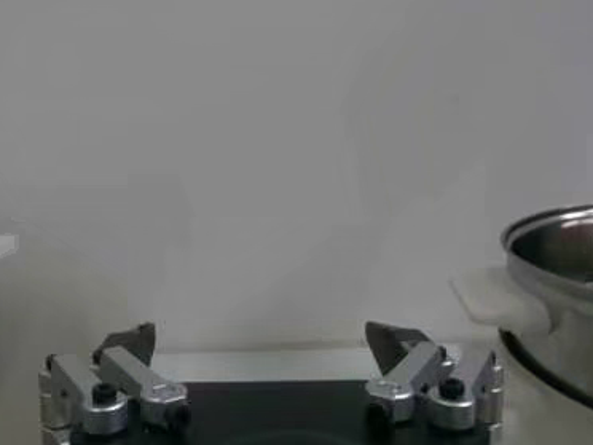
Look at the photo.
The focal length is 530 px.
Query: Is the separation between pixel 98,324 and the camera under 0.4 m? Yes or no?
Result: No
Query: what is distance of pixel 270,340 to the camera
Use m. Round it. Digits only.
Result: 0.76
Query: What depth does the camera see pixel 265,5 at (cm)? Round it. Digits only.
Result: 67
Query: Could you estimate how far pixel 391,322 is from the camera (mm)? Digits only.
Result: 750
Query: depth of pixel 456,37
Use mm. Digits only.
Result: 670
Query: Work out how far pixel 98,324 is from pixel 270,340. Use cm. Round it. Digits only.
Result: 26
